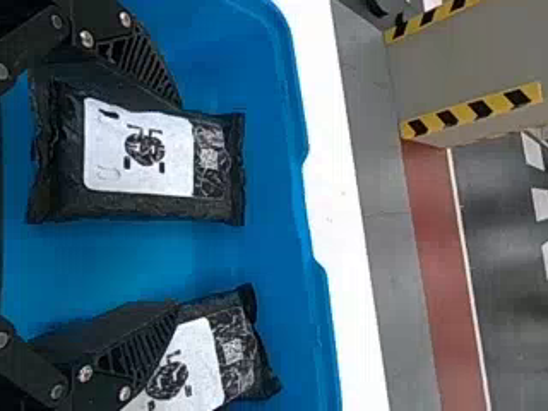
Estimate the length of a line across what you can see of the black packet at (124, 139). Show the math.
Real size ≈ 13.0 cm
Edge pixels: (37, 139), (241, 141)
Size in the image = √((241 - 37)² + (141 - 139)²) = 204 px
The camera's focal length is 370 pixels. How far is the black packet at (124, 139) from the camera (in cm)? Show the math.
Depth = focal length × real size / size in the image = 370 × 13.0 / 204 = 23.6 cm
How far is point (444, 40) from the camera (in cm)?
215.9
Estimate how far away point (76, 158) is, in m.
0.200
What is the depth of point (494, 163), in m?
4.285
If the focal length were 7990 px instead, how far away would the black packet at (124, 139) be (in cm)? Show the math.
Depth = focal length × real size / size in the image = 7990 × 13.0 / 204 = 509.2 cm
